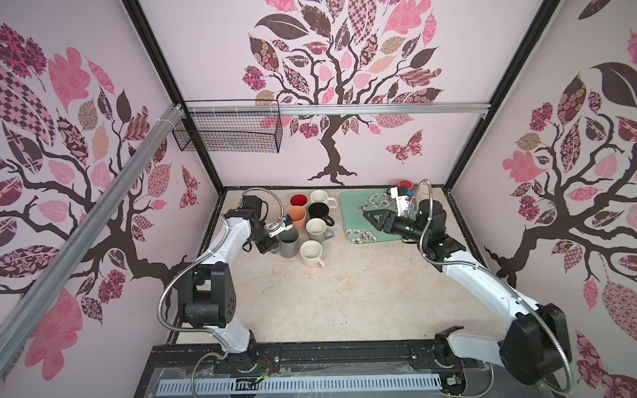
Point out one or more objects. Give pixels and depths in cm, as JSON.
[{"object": "black and white mug", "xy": [316, 210], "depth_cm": 101.6}, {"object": "black right corner post", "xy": [526, 49], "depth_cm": 77.9}, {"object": "black wire basket", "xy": [255, 125], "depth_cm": 96.1}]
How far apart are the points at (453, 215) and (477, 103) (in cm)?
48.3
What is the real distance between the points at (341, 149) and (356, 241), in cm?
43.0
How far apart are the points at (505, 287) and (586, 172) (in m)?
0.43
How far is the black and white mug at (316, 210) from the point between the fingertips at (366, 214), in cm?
30.1
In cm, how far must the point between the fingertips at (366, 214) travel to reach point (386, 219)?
9.4
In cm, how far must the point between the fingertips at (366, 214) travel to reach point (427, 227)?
20.6
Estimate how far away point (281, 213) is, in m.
0.79
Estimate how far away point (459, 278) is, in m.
0.55
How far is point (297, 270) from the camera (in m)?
0.95
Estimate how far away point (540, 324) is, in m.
0.40
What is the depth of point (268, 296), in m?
0.89
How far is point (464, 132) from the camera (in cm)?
107.4
